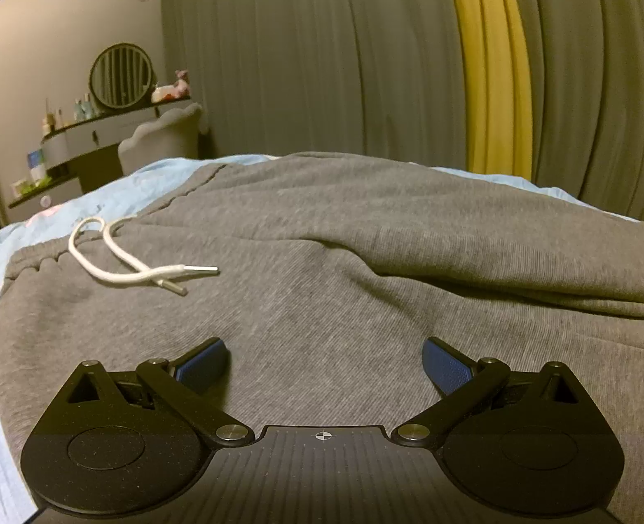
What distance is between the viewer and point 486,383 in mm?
77

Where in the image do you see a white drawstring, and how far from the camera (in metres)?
[128, 260], 0.201 metres

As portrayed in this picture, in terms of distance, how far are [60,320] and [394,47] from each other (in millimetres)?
1161

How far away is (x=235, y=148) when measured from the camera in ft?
4.828

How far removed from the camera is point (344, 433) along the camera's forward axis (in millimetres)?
60

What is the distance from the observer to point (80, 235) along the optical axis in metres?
0.243

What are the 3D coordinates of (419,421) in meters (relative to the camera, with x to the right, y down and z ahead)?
(0.023, 0.038, 0.064)

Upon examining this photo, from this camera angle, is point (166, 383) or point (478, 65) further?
point (478, 65)

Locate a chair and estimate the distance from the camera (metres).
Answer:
(165,136), 1.214 metres

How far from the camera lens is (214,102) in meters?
1.403

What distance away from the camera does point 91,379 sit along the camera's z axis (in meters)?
0.072

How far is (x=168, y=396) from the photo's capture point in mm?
70

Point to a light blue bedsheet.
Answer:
(115, 194)

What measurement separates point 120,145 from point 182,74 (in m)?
0.642

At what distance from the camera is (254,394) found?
124 millimetres

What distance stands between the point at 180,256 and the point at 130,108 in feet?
6.153

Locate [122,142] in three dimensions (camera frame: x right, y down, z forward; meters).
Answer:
(-0.943, -0.572, 1.159)

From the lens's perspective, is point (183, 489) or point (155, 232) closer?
point (183, 489)

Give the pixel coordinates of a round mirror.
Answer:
(120, 76)

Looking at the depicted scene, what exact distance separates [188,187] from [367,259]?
10.56 inches

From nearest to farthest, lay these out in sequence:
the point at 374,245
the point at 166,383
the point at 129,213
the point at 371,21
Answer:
the point at 166,383 → the point at 374,245 → the point at 129,213 → the point at 371,21
